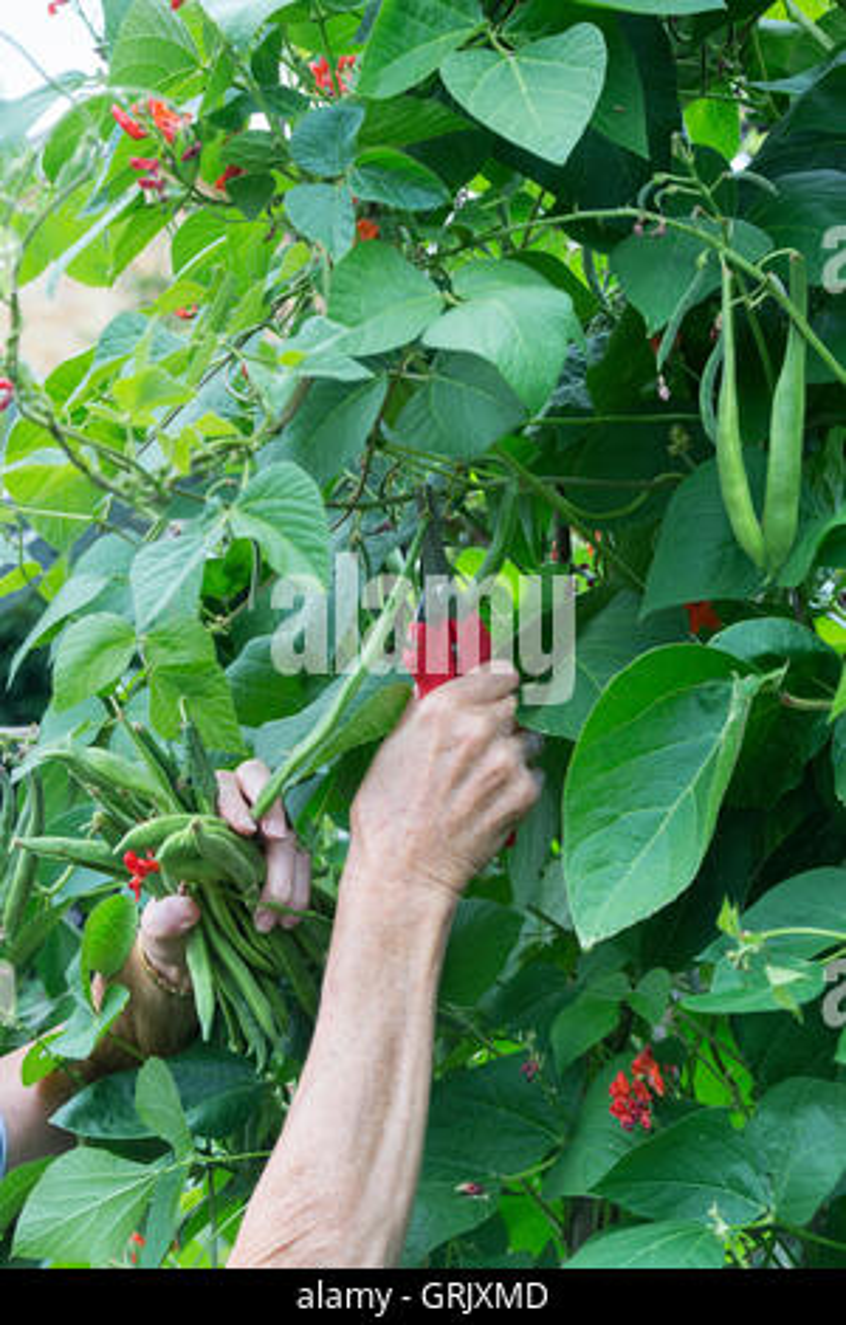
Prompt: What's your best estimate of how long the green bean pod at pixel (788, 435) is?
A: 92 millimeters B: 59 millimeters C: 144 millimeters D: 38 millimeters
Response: C: 144 millimeters

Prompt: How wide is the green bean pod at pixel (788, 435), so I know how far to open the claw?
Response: 14 millimeters

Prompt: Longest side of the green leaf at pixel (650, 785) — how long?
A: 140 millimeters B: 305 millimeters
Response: A: 140 millimeters

